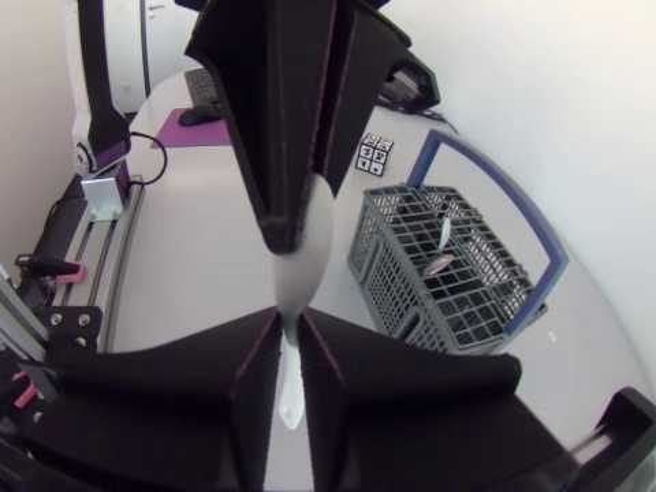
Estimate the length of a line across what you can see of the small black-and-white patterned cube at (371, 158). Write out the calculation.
True size ≈ 8.0 cm
Edges: (367, 173), (379, 136)
Size in the image = √((379 - 367)² + (173 - 136)²) = 39 px
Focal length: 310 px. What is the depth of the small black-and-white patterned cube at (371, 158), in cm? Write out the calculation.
Distance = focal length · true size / size in the image = 310 · 8.0 / 39 = 63.6 cm
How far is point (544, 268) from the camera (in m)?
0.454
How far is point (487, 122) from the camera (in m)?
0.759
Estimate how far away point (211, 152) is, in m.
0.634
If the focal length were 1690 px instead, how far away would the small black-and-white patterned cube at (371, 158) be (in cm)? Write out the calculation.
Distance = focal length · true size / size in the image = 1690 · 8.0 / 39 = 346.7 cm
